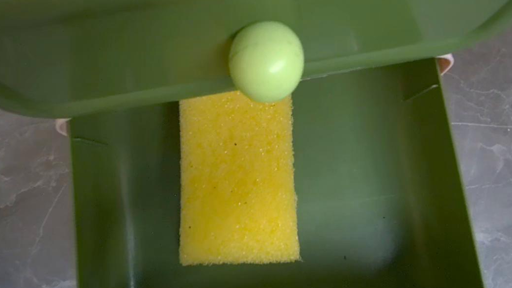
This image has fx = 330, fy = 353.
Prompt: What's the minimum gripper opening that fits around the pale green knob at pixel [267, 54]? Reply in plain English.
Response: I'd estimate 22 millimeters.

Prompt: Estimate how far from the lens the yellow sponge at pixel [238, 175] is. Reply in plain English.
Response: Looks like 190 millimeters.

